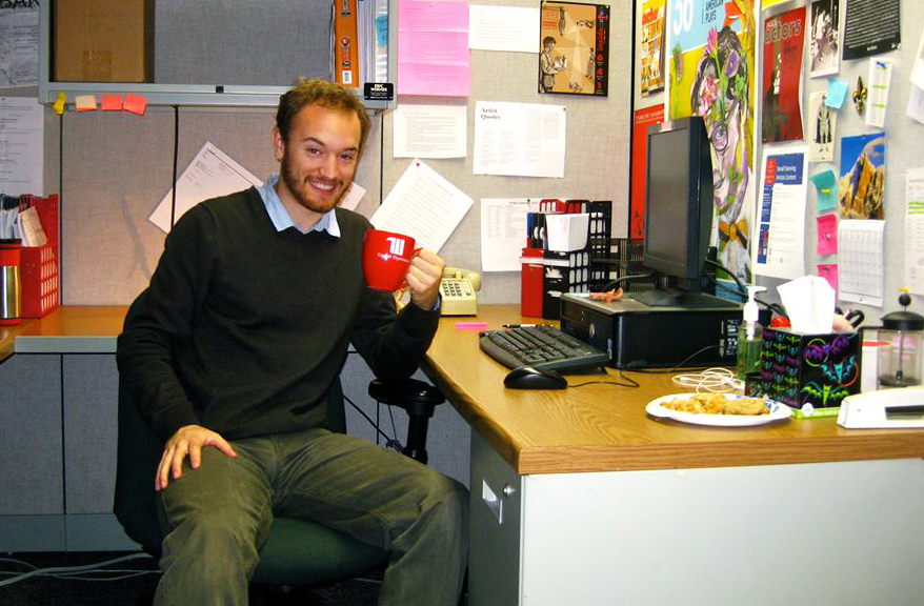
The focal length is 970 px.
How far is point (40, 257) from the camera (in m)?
2.42
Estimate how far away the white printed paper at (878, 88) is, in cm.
162.5
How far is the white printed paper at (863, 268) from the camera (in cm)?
167.7
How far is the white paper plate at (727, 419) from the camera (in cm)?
131.3
